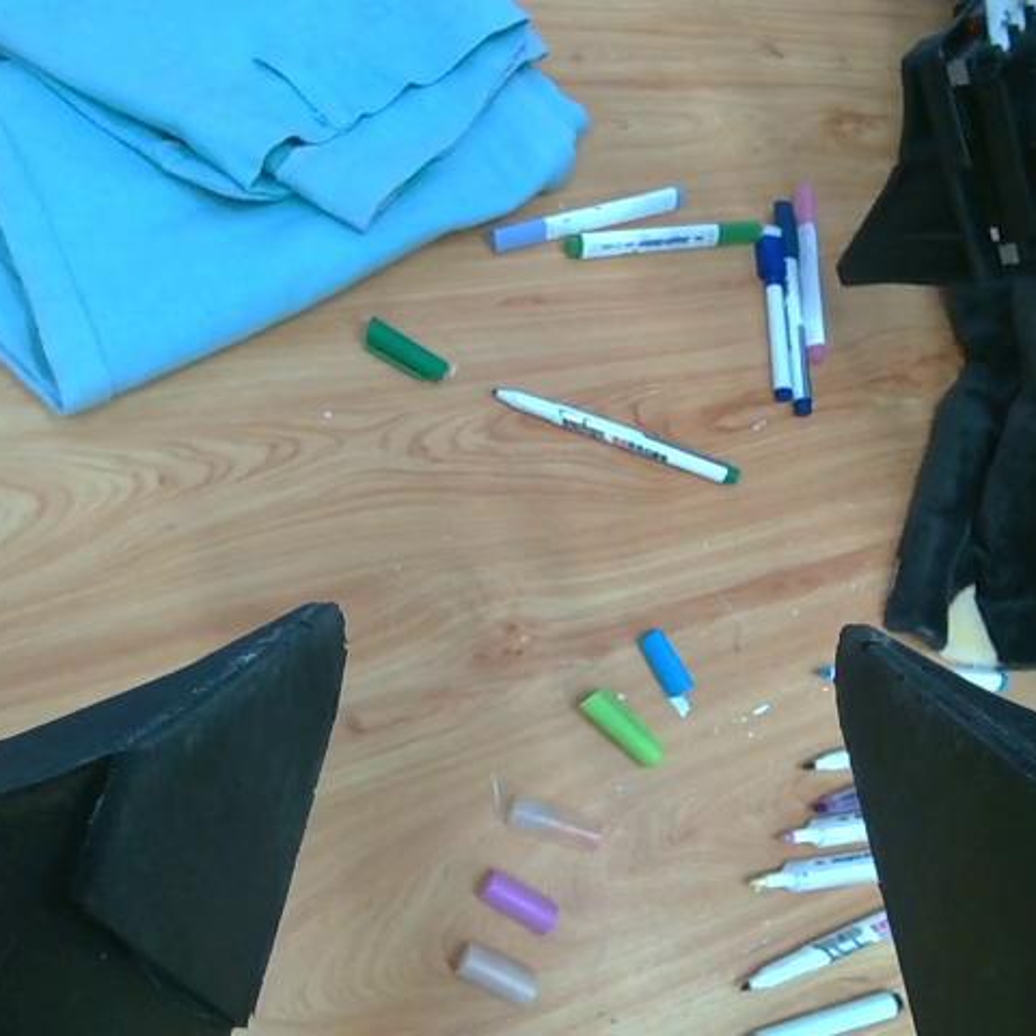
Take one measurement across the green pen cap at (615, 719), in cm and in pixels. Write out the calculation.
Physical size: about 4.1 cm
Opposite edges: (591, 695), (656, 761)
Size in the image = sqrt((656 - 591)^2 + (761 - 695)^2) = 93 px
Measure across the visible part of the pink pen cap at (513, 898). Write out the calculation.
Physical size: about 3.3 cm
Opposite edges: (483, 880), (555, 924)
Size in the image = sqrt((555 - 483)^2 + (924 - 880)^2) = 84 px
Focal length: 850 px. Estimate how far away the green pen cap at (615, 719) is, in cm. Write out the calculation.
Depth = focal length * physical size / size in the image = 850 * 4.1 / 93 = 37.5 cm
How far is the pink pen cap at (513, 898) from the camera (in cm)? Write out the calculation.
Depth = focal length * physical size / size in the image = 850 * 3.3 / 84 = 33.4 cm
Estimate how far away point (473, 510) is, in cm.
38.9
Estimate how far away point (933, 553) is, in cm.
43.8
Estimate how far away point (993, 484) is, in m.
0.444
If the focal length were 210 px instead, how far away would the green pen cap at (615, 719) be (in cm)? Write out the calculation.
Depth = focal length * physical size / size in the image = 210 * 4.1 / 93 = 9.3 cm
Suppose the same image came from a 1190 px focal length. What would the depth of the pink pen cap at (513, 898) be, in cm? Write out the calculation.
Depth = focal length * physical size / size in the image = 1190 * 3.3 / 84 = 46.8 cm
